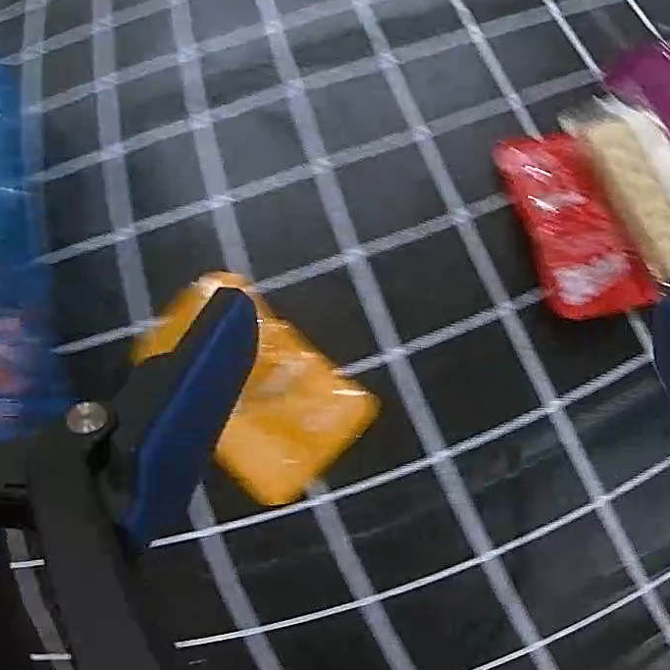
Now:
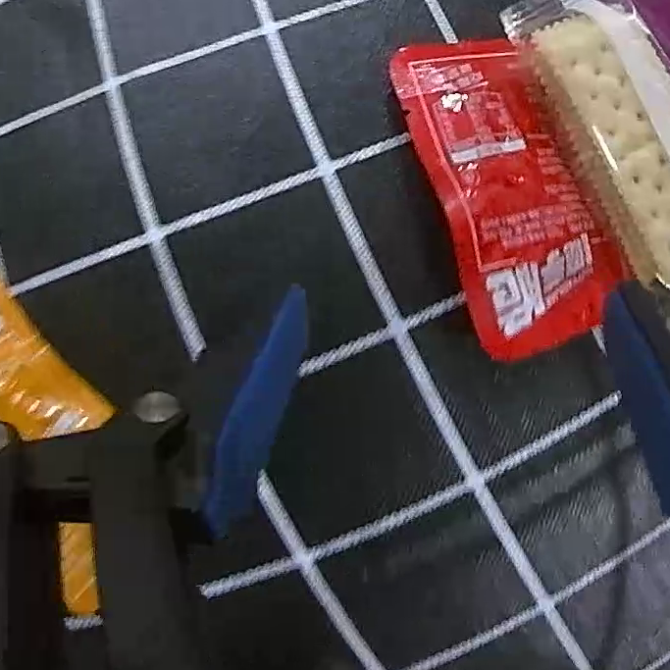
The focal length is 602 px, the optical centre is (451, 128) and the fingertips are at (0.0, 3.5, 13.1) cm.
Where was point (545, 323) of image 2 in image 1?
[598, 301]
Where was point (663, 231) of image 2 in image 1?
out of view
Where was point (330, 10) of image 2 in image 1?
[458, 116]
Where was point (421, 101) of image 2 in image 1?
[514, 172]
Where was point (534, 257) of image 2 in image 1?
[590, 263]
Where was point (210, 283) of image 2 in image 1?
[386, 284]
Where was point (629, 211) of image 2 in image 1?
[647, 235]
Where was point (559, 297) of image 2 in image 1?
[607, 287]
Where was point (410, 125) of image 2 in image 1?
[508, 185]
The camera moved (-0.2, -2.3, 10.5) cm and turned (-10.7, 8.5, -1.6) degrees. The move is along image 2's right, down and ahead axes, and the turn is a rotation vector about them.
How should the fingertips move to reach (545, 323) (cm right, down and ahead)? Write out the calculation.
Match in image 1: (598, 301)
Lens distortion: small
Without the rotation = (598, 301) rotated by (10.7, -8.5, 1.6) degrees = (499, 184)
Shift in y = 184 - 323 = -139 px
Pixels from centre = 184 - 128 = 56 px
Depth = (focal length × move down - pixels from centre × move ahead) / shift = (602 × (-2.3) - 56 × 10.5) / (-139) = (-1384.6 - 588) / (-139) = -1972.6 / (-139) = 14.2 cm
Right of the camera ≈ 2.3 cm
Down from the camera ≈ 4.8 cm
From the fingertips = (right, down, depth) - fingertips = (2.3, 4.8, 14.2) - (0.0, 3.5, 13.1) = (2.3, 1.3, 1.1) cm
Between the fingers? maybe
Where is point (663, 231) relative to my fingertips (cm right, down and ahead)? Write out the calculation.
Match in image 1: out of view, so can't triangulate
Depth ≈ 15.6 cm
Right of the camera ≈ 5.8 cm
Down from the camera ≈ 2.8 cm
From the fingertips = (right, down, depth) - fingertips = (5.8, 2.8, 15.6) - (0.0, 3.5, 13.1) = (5.8, -0.7, 2.5) cm
Between the fingers? no
